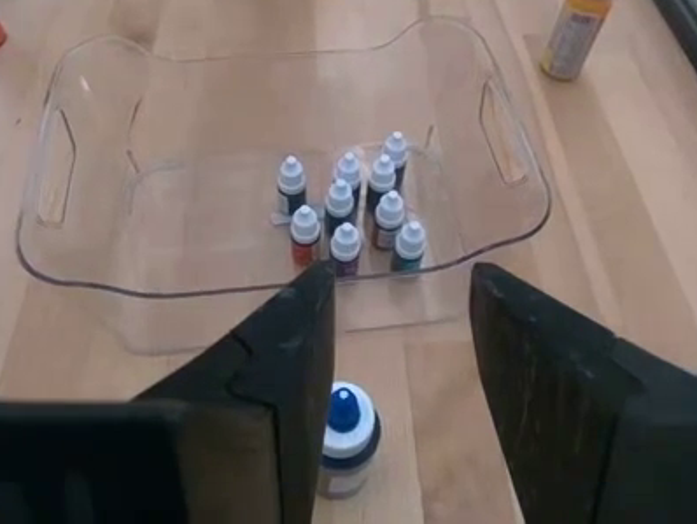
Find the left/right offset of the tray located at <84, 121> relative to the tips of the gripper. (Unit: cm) Maybe 18.4 cm to the left.
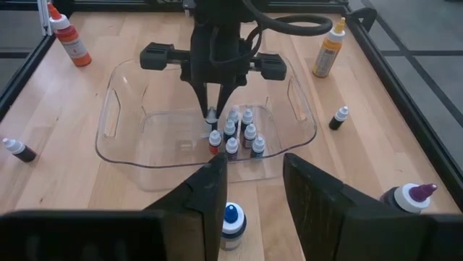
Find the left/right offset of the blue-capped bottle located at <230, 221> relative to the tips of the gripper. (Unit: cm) Maybe 1.2 cm to the left.
